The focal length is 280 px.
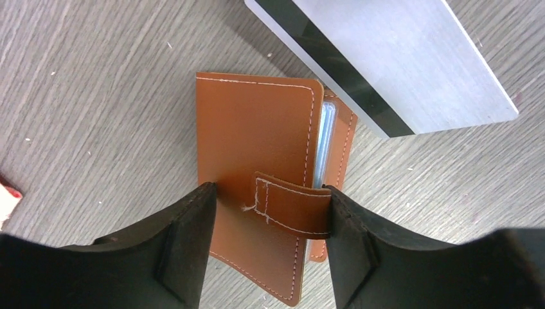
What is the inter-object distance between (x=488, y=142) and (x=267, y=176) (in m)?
0.13

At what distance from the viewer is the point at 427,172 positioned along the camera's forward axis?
16.1 cm

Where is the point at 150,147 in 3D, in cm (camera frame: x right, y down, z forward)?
(-7.0, -0.5, 15.9)

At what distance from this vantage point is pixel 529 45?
0.448 feet

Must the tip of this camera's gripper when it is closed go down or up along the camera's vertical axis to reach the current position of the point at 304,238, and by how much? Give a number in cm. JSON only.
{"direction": "down", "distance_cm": 1.8}

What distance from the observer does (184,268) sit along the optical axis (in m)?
0.09

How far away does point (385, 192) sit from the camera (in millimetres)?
166

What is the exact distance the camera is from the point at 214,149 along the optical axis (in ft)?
0.47

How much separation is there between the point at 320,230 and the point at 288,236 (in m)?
0.02

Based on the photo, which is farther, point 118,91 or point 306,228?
point 118,91

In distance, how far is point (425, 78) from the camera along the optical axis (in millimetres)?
88

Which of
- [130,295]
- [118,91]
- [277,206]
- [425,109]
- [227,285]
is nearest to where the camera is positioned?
[130,295]

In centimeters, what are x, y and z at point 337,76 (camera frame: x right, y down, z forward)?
(2.6, -3.2, 11.2)

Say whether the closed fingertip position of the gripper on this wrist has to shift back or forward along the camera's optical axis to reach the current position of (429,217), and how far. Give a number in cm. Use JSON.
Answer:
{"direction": "forward", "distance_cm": 2.1}

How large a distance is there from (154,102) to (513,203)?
0.22m

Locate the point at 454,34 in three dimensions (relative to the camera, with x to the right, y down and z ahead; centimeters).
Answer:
(4.8, -3.2, 7.2)

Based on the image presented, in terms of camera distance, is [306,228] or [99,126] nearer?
[306,228]

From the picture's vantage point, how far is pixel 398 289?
0.06 m

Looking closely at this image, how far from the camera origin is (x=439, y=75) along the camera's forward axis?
8.4cm

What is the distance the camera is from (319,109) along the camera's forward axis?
0.11 m

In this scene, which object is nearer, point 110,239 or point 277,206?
point 110,239

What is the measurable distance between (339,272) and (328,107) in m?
0.07

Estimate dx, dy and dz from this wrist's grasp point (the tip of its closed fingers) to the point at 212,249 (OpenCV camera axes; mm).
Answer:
(-32, 36, 12)

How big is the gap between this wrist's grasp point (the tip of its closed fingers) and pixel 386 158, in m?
0.07

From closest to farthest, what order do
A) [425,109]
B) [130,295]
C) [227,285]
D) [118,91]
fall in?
[130,295] < [425,109] < [118,91] < [227,285]

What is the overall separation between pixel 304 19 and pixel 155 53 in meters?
0.09

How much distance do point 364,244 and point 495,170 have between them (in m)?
0.13
